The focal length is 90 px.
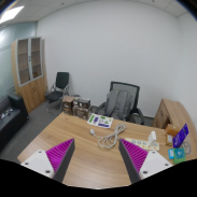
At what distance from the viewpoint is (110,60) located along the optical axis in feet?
5.263

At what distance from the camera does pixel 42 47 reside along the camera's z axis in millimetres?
1745

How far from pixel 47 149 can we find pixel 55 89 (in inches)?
73.96

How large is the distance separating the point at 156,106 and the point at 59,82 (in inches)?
85.64

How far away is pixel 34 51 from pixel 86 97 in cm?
169.6

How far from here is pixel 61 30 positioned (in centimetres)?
151.7

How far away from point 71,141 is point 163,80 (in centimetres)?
186.4

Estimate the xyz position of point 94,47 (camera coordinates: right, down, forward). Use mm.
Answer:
(-78, -942, 1570)

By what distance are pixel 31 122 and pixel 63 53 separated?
1.641 m

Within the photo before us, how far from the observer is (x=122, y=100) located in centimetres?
113.7

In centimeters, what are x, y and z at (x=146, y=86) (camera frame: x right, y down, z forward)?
(91.0, -23.4, 160.3)

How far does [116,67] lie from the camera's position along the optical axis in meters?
1.627

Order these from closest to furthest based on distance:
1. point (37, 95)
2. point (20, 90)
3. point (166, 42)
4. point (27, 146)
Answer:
point (27, 146) < point (166, 42) < point (20, 90) < point (37, 95)

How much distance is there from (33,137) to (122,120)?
152.6cm

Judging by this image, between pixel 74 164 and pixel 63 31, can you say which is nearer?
pixel 74 164

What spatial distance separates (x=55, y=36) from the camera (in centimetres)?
160.6

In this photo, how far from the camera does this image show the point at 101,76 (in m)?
1.784

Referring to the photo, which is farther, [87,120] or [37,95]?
[37,95]

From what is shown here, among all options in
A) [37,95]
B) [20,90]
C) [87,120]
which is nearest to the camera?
[87,120]

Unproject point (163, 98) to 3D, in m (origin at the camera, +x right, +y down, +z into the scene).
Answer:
(1.010, -0.016, 1.221)

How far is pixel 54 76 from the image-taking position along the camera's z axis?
2100 millimetres

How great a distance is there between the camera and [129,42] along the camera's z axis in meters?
1.350

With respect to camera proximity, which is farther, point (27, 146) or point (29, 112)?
point (29, 112)
